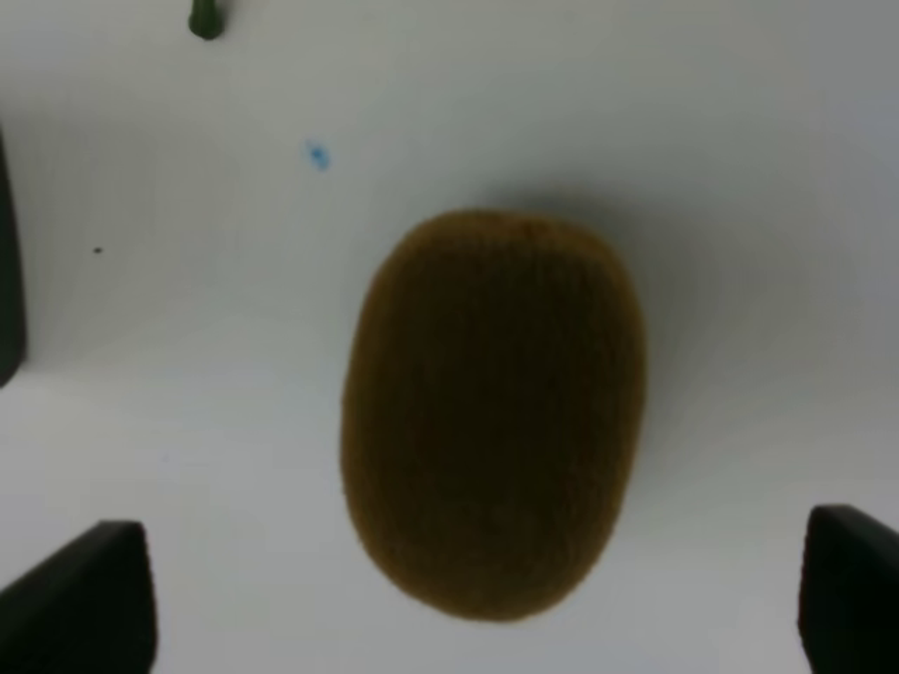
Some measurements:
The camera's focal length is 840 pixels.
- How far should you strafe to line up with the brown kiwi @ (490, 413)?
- 0.2 centimetres to the right
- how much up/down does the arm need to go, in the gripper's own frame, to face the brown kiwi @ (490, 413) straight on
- 1.1 centimetres up
